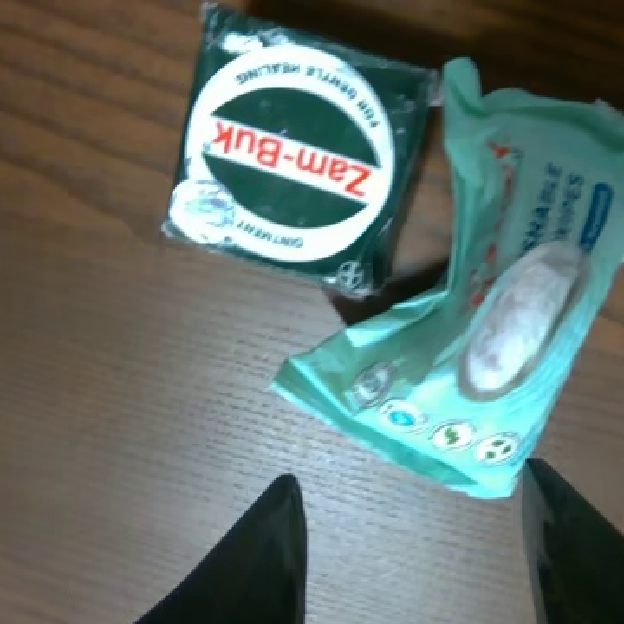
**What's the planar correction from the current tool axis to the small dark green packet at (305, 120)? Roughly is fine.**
left 1 inch, up 2 inches

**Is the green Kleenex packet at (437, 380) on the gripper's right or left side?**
right

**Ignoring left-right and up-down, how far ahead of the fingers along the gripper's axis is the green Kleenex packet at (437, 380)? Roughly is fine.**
approx. 2 inches

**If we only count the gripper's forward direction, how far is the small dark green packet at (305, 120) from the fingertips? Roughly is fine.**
approx. 3 inches

